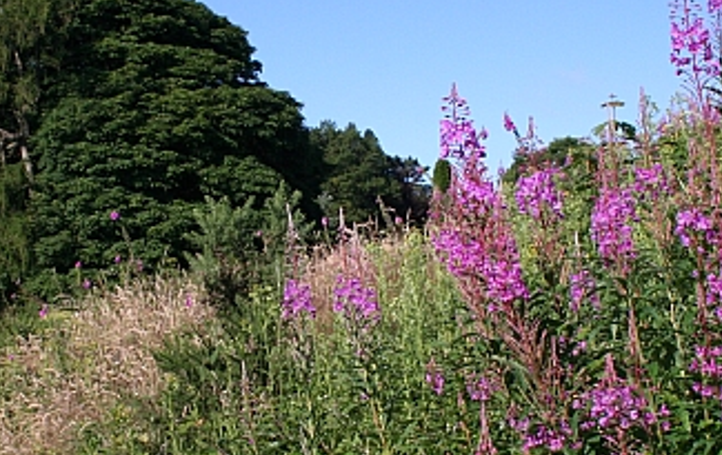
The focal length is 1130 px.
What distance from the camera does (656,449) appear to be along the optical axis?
3.09 metres

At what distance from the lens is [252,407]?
19.5 ft

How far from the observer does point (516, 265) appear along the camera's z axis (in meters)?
3.27

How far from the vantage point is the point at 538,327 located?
11.0 ft

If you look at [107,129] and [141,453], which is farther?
[107,129]

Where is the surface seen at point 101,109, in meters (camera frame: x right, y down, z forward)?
(-6.88, -3.14, 29.82)

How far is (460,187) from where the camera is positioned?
3645 millimetres

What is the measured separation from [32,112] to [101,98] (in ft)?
6.39

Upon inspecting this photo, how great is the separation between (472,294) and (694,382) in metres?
0.66

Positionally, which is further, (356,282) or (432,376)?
(356,282)

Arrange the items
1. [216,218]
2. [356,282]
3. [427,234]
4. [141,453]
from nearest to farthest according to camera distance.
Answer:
1. [356,282]
2. [141,453]
3. [427,234]
4. [216,218]

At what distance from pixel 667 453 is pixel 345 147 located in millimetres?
50277

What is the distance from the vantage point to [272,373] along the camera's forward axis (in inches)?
256

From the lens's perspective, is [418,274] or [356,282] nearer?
[356,282]

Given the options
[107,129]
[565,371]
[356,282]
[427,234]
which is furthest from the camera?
[107,129]

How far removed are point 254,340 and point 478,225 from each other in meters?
3.97

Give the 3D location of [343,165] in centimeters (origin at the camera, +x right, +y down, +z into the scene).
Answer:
(-81, -271, 5029)

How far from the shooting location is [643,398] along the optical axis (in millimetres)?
3005

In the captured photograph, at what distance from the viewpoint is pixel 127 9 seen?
109 ft

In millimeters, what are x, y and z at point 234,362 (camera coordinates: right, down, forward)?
(-799, 856, 7106)

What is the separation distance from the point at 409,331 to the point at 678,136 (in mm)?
1618

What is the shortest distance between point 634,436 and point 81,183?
2689 centimetres

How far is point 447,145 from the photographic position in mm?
3841
